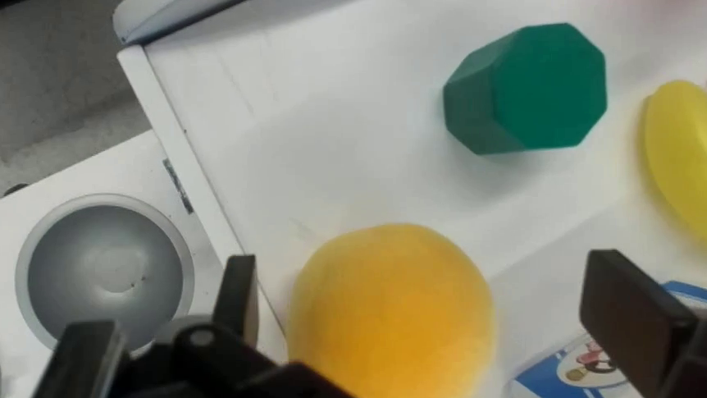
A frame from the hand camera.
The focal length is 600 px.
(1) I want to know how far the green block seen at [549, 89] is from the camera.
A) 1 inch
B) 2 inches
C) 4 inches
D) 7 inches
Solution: D
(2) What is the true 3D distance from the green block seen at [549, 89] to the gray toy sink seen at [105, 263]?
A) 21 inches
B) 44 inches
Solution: A
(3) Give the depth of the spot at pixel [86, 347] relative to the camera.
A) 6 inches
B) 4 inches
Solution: B
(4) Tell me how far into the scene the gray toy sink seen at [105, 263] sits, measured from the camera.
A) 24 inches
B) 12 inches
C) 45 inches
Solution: A
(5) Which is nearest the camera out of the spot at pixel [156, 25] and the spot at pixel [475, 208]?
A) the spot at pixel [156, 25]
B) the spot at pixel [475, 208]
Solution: A
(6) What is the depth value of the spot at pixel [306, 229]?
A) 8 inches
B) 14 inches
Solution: A
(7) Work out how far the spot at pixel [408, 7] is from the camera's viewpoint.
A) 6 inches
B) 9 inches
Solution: B
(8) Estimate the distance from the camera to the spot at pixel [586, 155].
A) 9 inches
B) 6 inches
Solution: A
